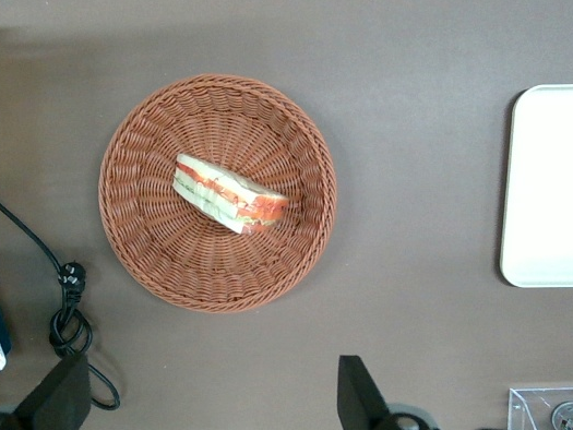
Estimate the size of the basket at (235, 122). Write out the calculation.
True size ≈ 28.9 cm
Edges: (217, 75), (217, 311)
Size in the image = 311 - 75 = 236 px
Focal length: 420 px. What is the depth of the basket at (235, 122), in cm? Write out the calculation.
Depth = focal length × true size / size in the image = 420 × 28.9 / 236 = 51.4 cm
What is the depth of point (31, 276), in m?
0.599
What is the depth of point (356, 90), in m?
0.546
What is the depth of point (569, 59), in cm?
53.2
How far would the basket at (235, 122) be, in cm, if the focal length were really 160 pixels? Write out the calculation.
Depth = focal length × true size / size in the image = 160 × 28.9 / 236 = 19.6 cm
